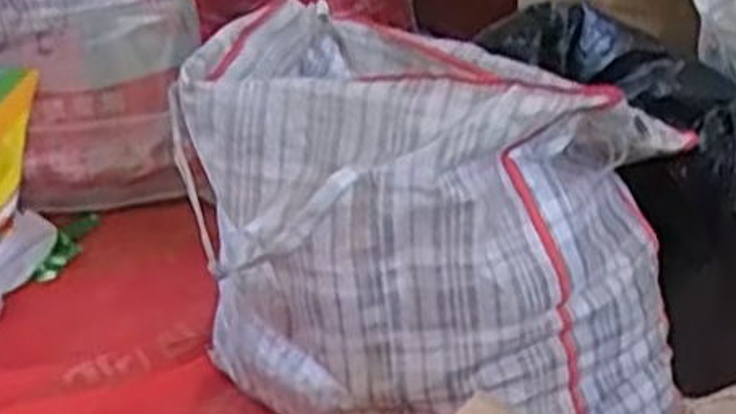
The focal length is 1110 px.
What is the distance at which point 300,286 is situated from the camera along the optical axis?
0.99 metres

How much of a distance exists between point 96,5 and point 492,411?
124.8cm

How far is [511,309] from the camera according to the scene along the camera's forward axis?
0.96 m

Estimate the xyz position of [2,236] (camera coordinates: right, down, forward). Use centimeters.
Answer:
(-51.1, 4.1, 155.3)

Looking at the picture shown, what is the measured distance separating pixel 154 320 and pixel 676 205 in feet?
2.27

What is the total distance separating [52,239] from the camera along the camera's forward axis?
1612 millimetres

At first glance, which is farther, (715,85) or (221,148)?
(715,85)

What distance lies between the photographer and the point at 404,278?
948 millimetres

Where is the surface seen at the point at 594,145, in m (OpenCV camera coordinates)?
(0.210, -0.057, 1.032)

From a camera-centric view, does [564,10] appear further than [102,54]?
No

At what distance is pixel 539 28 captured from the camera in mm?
1512

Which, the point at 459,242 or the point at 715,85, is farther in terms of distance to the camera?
the point at 715,85

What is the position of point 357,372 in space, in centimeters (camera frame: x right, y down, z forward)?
(-0.9, 15.0, 99.7)

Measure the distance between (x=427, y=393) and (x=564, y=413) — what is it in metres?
0.14

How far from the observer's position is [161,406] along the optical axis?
1329 mm

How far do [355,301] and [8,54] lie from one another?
3.607ft

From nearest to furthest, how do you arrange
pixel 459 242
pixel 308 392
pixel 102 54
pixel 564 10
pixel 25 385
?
pixel 459 242, pixel 308 392, pixel 25 385, pixel 564 10, pixel 102 54

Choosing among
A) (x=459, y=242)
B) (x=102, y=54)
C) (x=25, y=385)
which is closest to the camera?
(x=459, y=242)

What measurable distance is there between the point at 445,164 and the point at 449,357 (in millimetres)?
183

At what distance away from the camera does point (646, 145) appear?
39.22 inches

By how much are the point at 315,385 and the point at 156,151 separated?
28.65 inches

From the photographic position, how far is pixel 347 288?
0.96m

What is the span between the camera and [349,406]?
103.4 cm
